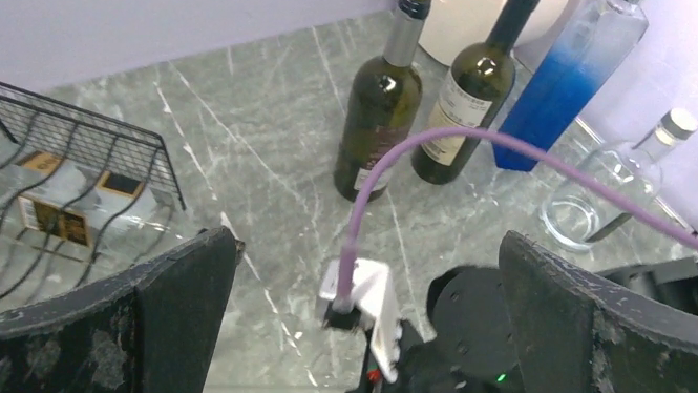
> If this photo were rotated 180 degrees, would the rack seen at (63, 201) end up right of centre?
Yes.
> Working up from the photo's lower edge, would the labelled bottle seen at (480, 77) be met later than the black cap seen at (415, 1)?
No.
